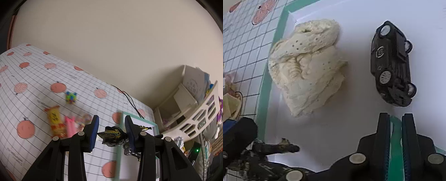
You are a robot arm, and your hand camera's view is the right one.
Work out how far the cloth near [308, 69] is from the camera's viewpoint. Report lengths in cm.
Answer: Approx. 19.4 centimetres.
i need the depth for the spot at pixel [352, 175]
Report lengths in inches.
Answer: Approx. 3.0 inches.
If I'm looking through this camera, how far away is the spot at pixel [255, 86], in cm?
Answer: Approx. 28.9 centimetres.
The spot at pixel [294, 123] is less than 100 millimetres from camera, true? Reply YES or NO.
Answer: NO.
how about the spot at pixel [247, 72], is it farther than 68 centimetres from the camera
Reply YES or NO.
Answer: NO.
